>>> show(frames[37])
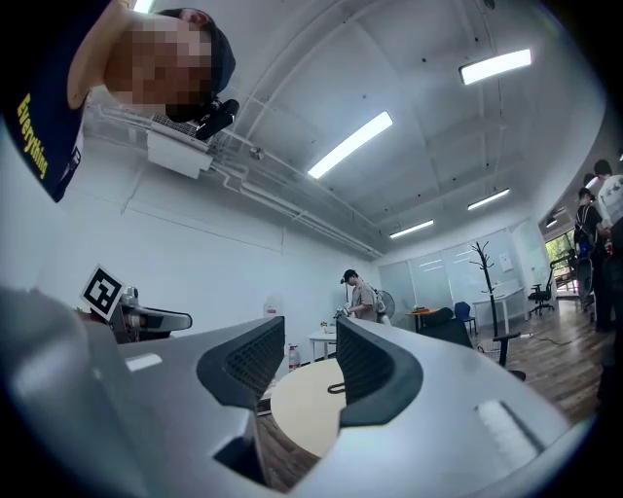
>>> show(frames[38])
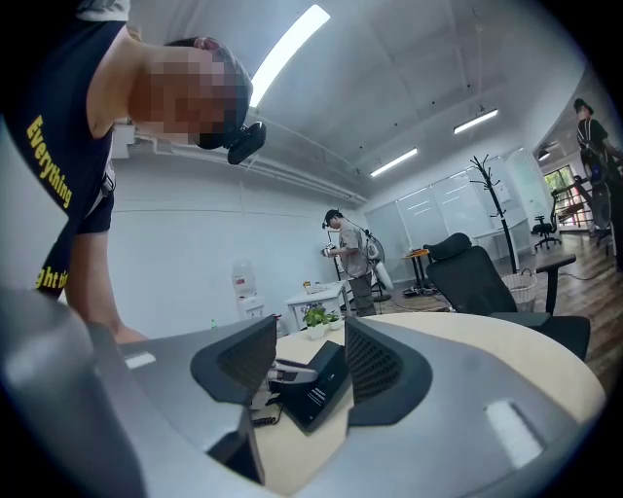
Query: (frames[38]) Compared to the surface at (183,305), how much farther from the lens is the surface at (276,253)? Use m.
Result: The depth of the surface at (276,253) exceeds that of the surface at (183,305) by 1.04 m.
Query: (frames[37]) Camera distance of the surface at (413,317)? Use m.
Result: The estimated depth of the surface at (413,317) from the camera is 3.64 m.
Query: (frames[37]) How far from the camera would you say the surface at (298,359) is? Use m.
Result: The distance from the camera to the surface at (298,359) is 1.97 m.
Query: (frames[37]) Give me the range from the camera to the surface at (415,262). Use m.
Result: The surface at (415,262) is at a depth of 4.08 m.
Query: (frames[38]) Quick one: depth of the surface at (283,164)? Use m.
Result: The surface at (283,164) is at a depth of 2.20 m.
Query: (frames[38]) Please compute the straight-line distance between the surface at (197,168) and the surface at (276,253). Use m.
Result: Measured point to point, the surface at (197,168) and the surface at (276,253) are 1.90 m apart.
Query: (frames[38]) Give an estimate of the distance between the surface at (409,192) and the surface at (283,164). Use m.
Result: The surface at (283,164) lies at a distance from the surface at (409,192) of about 3.50 m.
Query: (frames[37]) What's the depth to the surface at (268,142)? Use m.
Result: The camera is separated from the surface at (268,142) by 2.13 m.
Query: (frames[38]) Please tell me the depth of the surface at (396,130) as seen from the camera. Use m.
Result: The surface at (396,130) sits 2.67 m from the camera.
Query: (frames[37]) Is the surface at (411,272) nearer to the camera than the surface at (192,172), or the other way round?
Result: In the depth comparison of the surface at (192,172) and the surface at (411,272), the closer one is the surface at (192,172).
